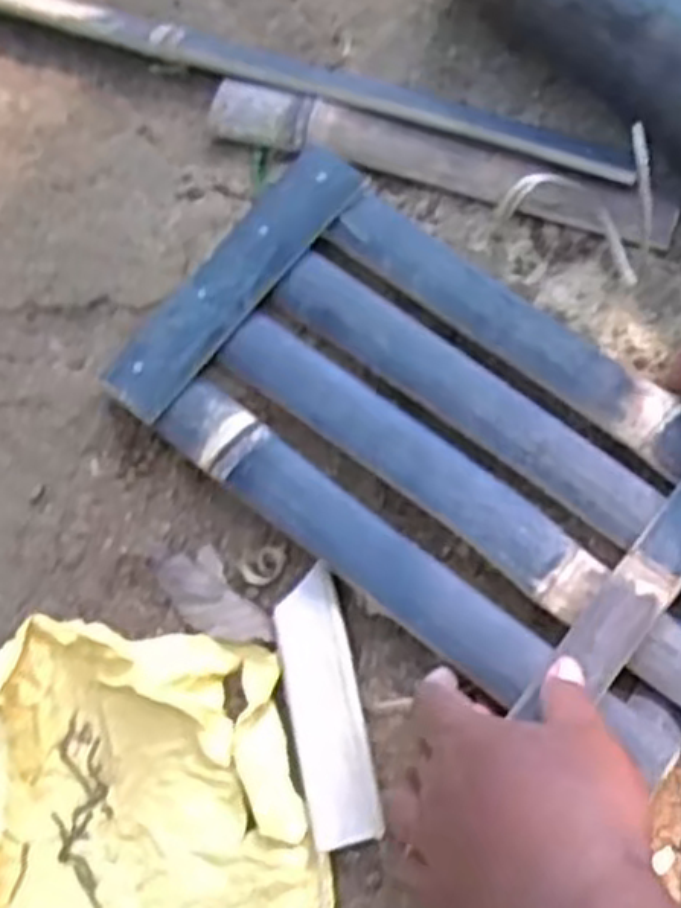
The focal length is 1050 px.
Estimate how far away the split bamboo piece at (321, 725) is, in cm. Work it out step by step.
Endpoints: (299, 581), (352, 846)
Physical size ≈ 13.1 cm
Size in pixels = √((352 - 299)² + (846 - 581)²) = 270 px
Distance = focal length × physical size / size in pixels = 1050 × 13.1 / 270 = 50.9 cm
